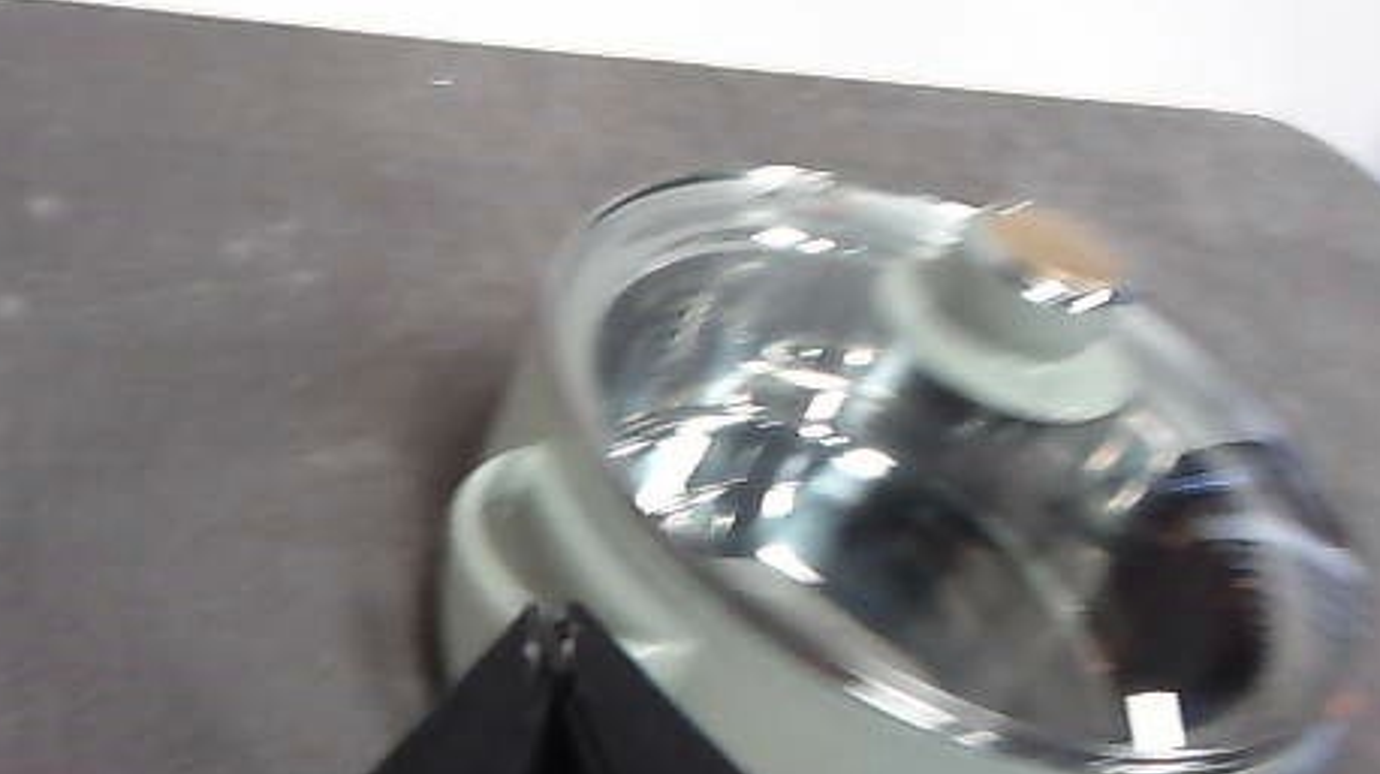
[INFO] the lid at (887,462) span: 8.9in
[INFO] the lid at (887,462) depth from viewpoint: 19.5in
